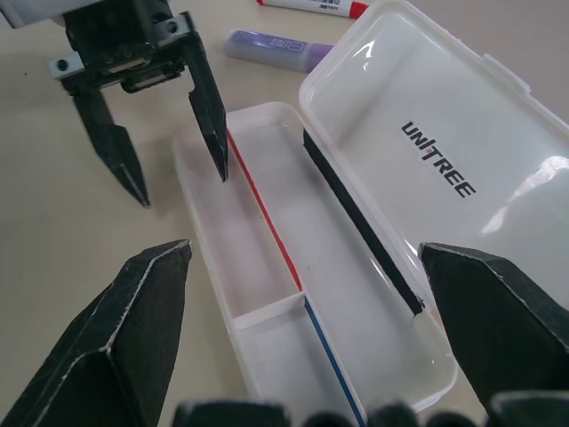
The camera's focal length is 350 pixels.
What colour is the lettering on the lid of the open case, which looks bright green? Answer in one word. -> Black
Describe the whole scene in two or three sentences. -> An open, empty plastic container with divided compartments lies on a pale tabletop, with pens or markers behind it. A second dark robotic gripper reaches in from the upper left, near the container. The dark fingers of the camera's own gripper show at the lower left and right edges.
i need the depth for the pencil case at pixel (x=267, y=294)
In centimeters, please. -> 18.3
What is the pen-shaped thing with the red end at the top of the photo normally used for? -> It looks like a marker, which is normally used for writing or drawing.
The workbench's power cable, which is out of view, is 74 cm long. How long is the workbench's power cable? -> 74 cm
